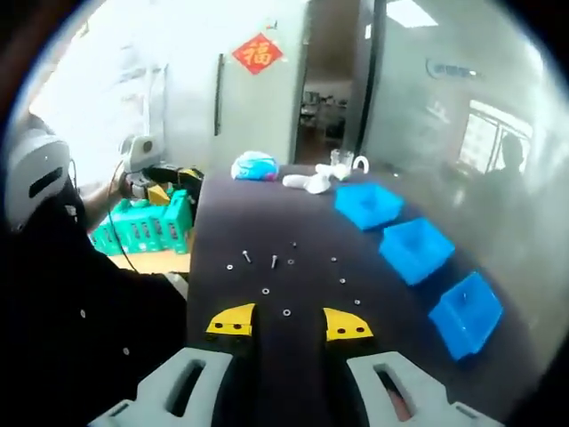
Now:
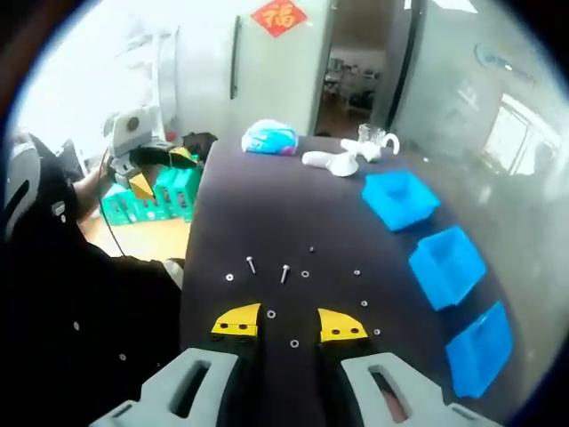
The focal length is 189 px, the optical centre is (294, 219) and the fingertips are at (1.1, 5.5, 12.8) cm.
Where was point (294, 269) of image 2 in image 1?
[282, 258]
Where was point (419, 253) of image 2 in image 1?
[387, 240]
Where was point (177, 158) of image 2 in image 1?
[185, 177]
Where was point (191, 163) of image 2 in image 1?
[197, 182]
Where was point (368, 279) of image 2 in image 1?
[346, 268]
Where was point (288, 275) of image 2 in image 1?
[277, 263]
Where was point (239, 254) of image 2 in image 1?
[237, 253]
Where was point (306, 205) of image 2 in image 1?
[288, 216]
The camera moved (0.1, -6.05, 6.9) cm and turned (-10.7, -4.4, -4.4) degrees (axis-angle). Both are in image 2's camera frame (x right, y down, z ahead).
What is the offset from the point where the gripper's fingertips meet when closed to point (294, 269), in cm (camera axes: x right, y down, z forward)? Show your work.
Same point in image 1: (282, 258)
Lens distortion: small
Corrected for the turn = (282, 258) rotated by (10.7, 4.4, 4.4) degrees = (295, 222)
Disparity in y = 222 - 269 = -47 px
Pixels from centre = 222 - 219 = 3 px
Depth = (focal length * move down - pixels from centre * move ahead) / disparity = (189 * (-6.05) - 3 * 6.9) / (-47) = (-1143.45 - 20.7) / (-47) = -1164.15 / (-47) = 24.8 cm
Right of the camera: about 0.0 cm
Down from the camera: about 6.7 cm
From the fingertips = (right, down, depth) - fingertips = (0.0, 6.7, 24.8) - (1.1, 5.5, 12.8) = (-1.1, 1.2, 12.0) cm
Between the fingers? no
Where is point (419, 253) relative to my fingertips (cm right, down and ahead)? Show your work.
Same point in image 1: (387, 240)
Lens distortion: too large to triangulate
Depth: about 25.3 cm
Right of the camera: about 20.0 cm
Down from the camera: about 5.4 cm
From the fingertips = (right, down, depth) - fingertips = (20.0, 5.4, 25.3) - (1.1, 5.5, 12.8) = (18.9, -0.1, 12.5) cm
Between the fingers? no
